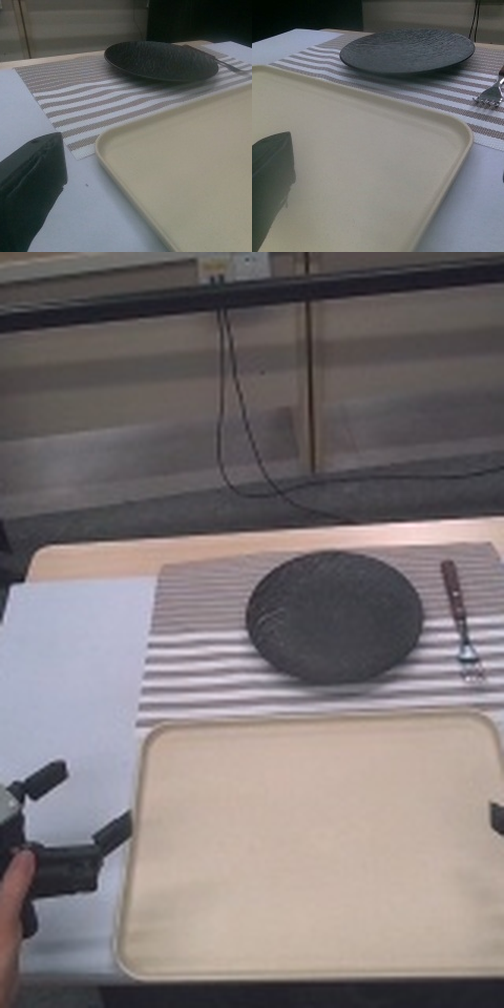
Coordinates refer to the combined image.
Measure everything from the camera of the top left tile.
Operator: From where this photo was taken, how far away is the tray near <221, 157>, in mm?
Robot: Approximately 227 millimetres
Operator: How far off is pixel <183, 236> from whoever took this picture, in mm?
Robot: Approximately 157 millimetres
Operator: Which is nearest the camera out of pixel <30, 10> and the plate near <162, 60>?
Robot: The plate near <162, 60>
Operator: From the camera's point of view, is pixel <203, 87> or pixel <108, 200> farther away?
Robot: Pixel <203, 87>
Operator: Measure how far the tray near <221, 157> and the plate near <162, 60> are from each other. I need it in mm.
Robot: Approximately 277 millimetres
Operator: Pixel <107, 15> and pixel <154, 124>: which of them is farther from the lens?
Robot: Pixel <107, 15>
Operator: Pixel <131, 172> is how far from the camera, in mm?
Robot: Approximately 206 millimetres
